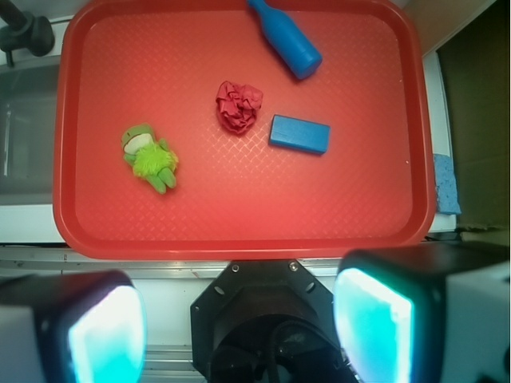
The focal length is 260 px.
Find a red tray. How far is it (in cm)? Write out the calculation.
Pixel: (239, 223)
Opposite edges: (56, 130), (429, 130)
Apparent span = 429 − 56 = 373 px
Real span ≈ 42.0 cm
Distance = focal length × real span / apparent span = 260 × 42.0 / 373 = 29.3 cm
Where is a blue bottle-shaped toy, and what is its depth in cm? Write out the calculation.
Pixel: (286, 39)
Opposite edges: (270, 44), (295, 24)
Apparent span = √((295 − 270)² + (44 − 24)²) = 32 px
Real span ≈ 3.4 cm
Distance = focal length × real span / apparent span = 260 × 3.4 / 32 = 27.6 cm
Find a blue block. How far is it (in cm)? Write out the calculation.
Pixel: (299, 133)
Opposite edges: (270, 129), (329, 141)
Apparent span = √((329 − 270)² + (141 − 129)²) = 60 px
Real span ≈ 6.6 cm
Distance = focal length × real span / apparent span = 260 × 6.6 / 60 = 28.6 cm
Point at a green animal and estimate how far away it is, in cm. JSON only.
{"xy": [148, 155], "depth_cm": 25.4}
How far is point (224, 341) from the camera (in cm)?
19.9
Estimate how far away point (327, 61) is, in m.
0.30
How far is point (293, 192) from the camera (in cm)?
29.6
